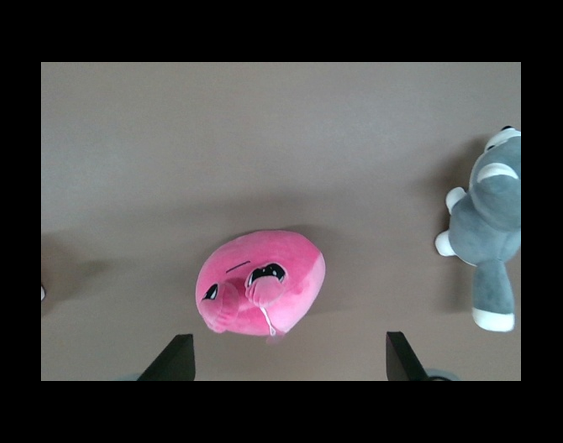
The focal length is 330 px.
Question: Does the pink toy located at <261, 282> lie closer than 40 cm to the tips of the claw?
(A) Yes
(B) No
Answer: A

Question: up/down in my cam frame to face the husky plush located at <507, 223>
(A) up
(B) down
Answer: A

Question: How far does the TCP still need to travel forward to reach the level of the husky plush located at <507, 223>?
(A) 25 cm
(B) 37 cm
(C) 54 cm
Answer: A

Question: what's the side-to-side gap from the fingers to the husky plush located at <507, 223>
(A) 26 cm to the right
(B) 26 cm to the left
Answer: A

